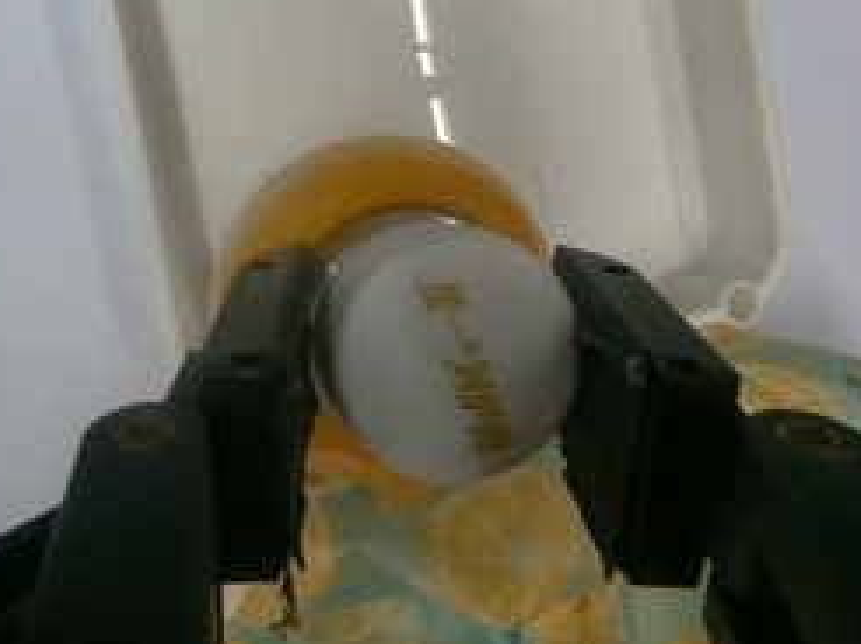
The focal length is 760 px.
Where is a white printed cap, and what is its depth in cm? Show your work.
Pixel: (449, 358)
Endpoints: (448, 218), (448, 481)
Span in the image = 481 - 218 = 263 px
True span ≈ 3.2 cm
Depth = focal length · true span / span in the image = 760 · 3.2 / 263 = 9.2 cm
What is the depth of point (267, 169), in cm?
25.5
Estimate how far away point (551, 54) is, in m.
0.274
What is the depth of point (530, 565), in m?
0.194
